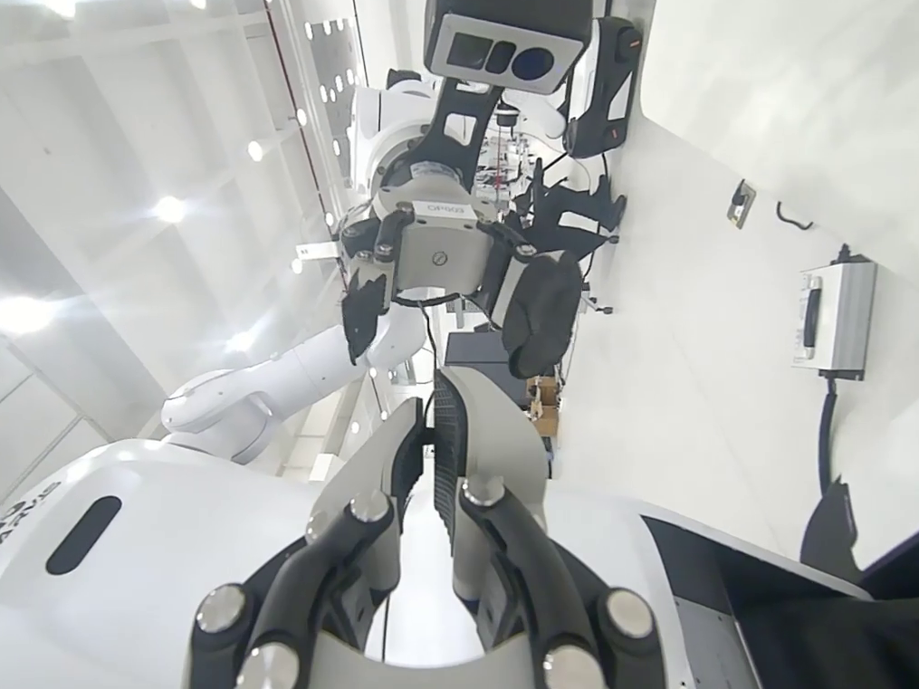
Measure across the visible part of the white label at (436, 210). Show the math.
Actual span ≈ 3.4 cm
Endpoints: (414, 210), (473, 211)
Span in the image = sqrt((473 - 414)^2 + (211 - 210)^2) = 59 px
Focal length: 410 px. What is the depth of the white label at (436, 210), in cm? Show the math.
Distance = focal length * actual span / span in the image = 410 * 3.4 / 59 = 23.6 cm
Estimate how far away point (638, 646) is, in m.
0.064
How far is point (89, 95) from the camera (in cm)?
411.6
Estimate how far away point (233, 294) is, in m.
5.914
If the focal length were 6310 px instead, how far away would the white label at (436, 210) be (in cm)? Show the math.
Distance = focal length * actual span / span in the image = 6310 * 3.4 / 59 = 363.6 cm
